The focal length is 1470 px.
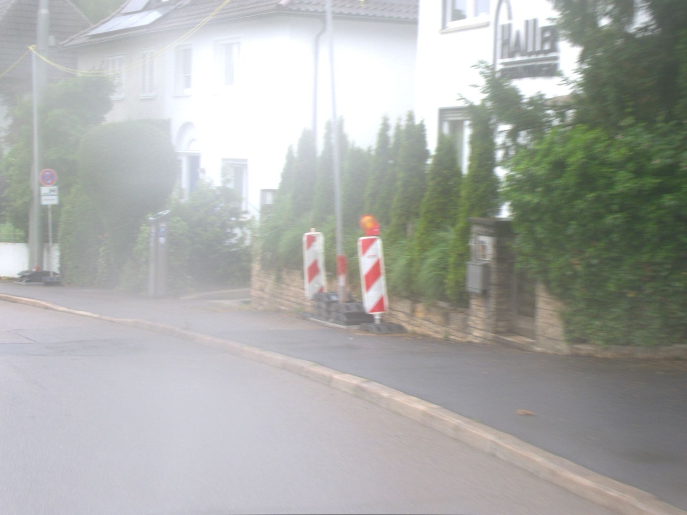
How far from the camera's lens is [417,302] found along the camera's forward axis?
63.1 feet

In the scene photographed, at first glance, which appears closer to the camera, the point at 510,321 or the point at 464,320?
the point at 510,321

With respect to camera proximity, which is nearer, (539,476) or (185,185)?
(539,476)

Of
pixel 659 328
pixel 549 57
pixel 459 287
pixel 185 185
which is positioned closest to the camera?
pixel 659 328

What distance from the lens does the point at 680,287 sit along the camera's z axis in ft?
46.8

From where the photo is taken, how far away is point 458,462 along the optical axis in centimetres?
1052

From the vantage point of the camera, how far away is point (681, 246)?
14.1m

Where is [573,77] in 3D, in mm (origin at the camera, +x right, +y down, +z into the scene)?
(3360, -2623, 21555)

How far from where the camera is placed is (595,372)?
49.3ft

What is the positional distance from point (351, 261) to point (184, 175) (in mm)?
12852

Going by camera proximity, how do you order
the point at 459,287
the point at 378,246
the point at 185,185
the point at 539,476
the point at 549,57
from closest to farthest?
the point at 539,476, the point at 459,287, the point at 378,246, the point at 549,57, the point at 185,185

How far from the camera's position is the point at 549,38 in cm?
2223

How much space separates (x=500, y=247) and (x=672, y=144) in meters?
2.50

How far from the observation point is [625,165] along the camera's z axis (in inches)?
600

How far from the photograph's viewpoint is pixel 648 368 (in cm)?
1459

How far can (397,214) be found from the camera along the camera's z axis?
20903 mm

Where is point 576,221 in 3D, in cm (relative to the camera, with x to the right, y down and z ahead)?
(233, -36, 1470)

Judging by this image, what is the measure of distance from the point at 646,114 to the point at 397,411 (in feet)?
14.2

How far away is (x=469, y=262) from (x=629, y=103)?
12.8ft

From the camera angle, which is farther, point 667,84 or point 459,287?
point 459,287

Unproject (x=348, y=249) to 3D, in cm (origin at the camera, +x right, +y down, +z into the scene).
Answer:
(7, -12, 2209)

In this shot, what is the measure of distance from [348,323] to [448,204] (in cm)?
258

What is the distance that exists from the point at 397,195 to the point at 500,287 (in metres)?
4.48
